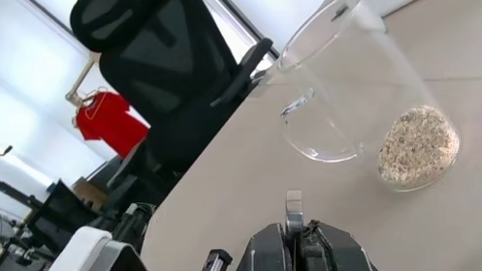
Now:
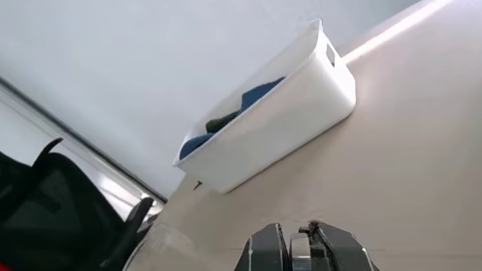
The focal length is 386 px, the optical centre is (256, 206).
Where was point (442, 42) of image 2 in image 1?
out of view
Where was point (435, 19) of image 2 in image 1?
out of view
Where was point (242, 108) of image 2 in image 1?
out of view
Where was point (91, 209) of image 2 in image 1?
[206, 47]
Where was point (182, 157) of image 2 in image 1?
out of view
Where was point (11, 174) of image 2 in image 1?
out of view
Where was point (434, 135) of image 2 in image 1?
out of view
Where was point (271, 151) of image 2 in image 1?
out of view
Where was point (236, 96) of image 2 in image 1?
out of view
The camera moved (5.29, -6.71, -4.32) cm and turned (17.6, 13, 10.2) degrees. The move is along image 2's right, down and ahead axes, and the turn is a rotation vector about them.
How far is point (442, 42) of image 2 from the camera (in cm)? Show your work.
Match in image 1: out of view, so can't triangulate
Estimated depth ~ 39.3 cm
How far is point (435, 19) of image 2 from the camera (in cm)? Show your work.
Match in image 1: out of view, so can't triangulate
Estimated depth ~ 43.1 cm
